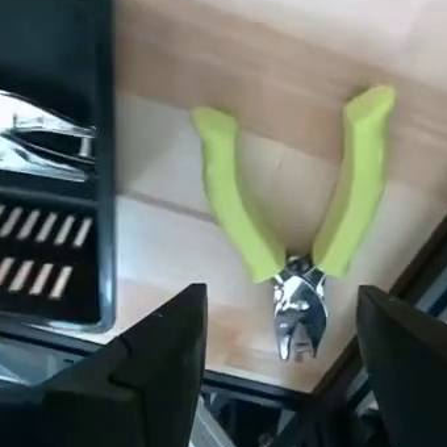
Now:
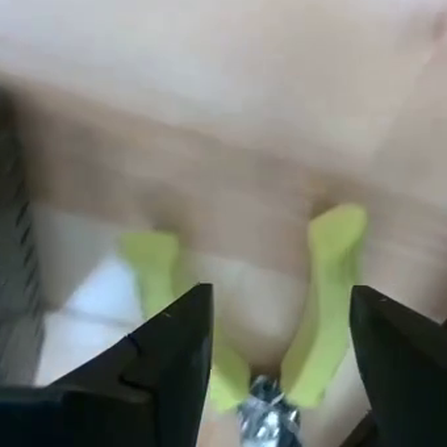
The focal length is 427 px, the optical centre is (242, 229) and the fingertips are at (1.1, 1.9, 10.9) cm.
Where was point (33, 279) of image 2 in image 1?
[114, 157]
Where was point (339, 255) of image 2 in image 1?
[374, 126]
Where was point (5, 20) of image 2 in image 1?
out of view
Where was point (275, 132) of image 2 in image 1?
[322, 22]
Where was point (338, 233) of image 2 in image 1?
[372, 108]
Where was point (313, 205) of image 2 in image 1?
[349, 90]
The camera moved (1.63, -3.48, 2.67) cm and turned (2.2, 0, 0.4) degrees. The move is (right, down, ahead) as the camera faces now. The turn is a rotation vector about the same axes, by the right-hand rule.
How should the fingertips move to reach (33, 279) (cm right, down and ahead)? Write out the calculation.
In image 1: (114, 157)
Lens distortion: small
With the camera's turn undone = (114, 157) rotated by (-2.2, 0, -0.4) degrees = (114, 175)
Disparity in y = 175 - 279 = -104 px
Pixels from centre = 175 - 229 = -54 px
Depth = (focal length · move down - pixels from centre · move ahead) / disparity = (427 · (-3.48) - (-54) · 2.67) / (-104) = (-1485.96 - (-144.18)) / (-104) = -1341.78 / (-104) = 12.9 cm
Right of the camera = (x - centre x) · depth / focal length = (33 - 242) · 12.9 / 427 = -6.3 cm
Down from the camera = (y - centre y) · depth / focal length = (279 - 229) · 12.9 / 427 = 1.5 cm
Offset = (right, down, depth) - fingertips = (-6.3, 1.5, 12.9) - (1.1, 1.9, 10.9) = (-7.4, -0.4, 2.0) cm
Between the fingers? no
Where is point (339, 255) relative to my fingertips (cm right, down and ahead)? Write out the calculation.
In image 1: (374, 126)
Lens distortion: small
With the camera's turn undone = (374, 126) rotated by (-2.2, 0, -0.4) degrees = (372, 142)
Disparity in y = 142 - 255 = -113 px
Pixels from centre = 142 - 229 = -87 px
Depth = (focal length · move down - pixels from centre · move ahead) / disparity = (427 · (-3.48) - (-87) · 2.67) / (-113) = (-1485.96 - (-232.29)) / (-113) = -1253.67 / (-113) = 11.1 cm
Right of the camera = (x - centre x) · depth / focal length = (339 - 242) · 11.1 / 427 = 2.5 cm
Down from the camera = (y - centre y) · depth / focal length = (255 - 229) · 11.1 / 427 = 0.7 cm
Offset = (right, down, depth) - fingertips = (2.5, 0.7, 11.1) - (1.1, 1.9, 10.9) = (1.4, -1.2, 0.2) cm
Between the fingers? maybe
